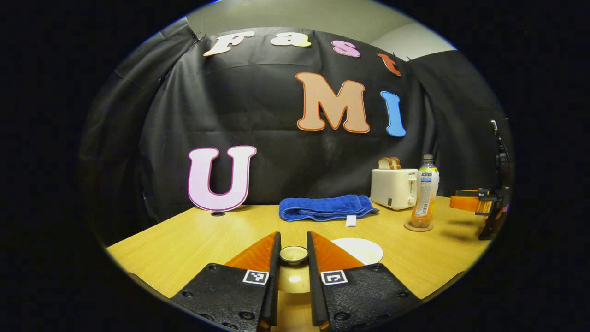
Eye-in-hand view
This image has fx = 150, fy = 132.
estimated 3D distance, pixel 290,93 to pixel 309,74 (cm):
16
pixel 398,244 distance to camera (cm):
21
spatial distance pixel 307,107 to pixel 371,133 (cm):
34
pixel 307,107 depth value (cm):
56
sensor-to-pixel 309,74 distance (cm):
55
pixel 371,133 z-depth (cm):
62
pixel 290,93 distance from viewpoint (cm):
56
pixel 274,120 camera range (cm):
56
